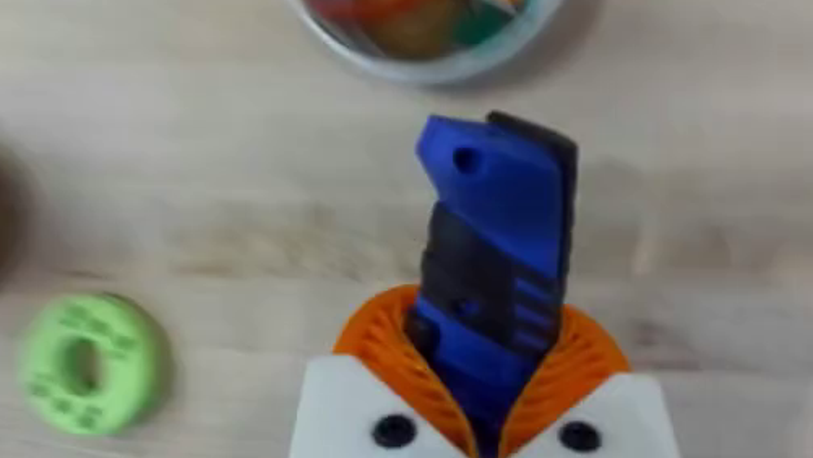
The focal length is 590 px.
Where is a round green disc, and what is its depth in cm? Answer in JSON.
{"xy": [93, 351], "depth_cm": 39.2}
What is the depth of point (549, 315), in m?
0.15
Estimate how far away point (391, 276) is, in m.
0.36
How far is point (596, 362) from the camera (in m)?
0.14
